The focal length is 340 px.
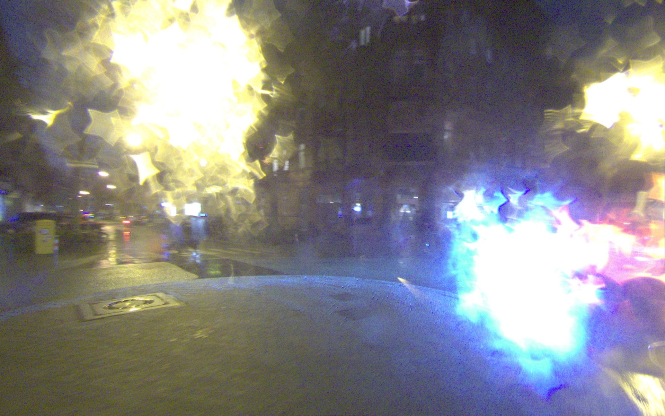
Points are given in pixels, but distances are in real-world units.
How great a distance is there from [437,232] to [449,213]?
98.5 inches

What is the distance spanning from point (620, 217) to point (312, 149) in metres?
21.5

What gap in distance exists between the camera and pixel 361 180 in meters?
22.2

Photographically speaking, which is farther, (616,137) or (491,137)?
(616,137)

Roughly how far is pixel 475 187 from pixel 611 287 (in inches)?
680

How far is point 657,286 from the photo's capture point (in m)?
7.30

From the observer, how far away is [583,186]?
128 feet

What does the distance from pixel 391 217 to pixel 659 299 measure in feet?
45.5

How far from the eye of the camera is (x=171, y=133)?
123 ft

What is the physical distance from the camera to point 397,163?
67.8 feet

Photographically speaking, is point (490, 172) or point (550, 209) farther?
point (550, 209)

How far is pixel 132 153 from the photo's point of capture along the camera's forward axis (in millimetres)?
35293

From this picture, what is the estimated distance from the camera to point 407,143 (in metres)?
19.9

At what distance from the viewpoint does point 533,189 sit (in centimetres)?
2934

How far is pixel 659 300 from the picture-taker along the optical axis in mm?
6523

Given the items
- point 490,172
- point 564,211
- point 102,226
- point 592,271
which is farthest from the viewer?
point 564,211

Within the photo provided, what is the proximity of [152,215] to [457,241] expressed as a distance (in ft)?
141

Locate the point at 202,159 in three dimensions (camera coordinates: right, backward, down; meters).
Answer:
(-19.22, -49.44, -7.11)

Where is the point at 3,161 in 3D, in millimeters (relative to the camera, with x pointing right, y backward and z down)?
(-32068, -32974, -4593)

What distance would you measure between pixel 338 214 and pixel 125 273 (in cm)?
1683

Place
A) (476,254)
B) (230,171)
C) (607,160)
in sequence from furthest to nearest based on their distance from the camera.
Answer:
1. (607,160)
2. (230,171)
3. (476,254)

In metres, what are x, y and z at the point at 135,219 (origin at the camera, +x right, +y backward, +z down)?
(-31.23, -53.42, 1.33)

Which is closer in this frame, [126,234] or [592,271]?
[592,271]
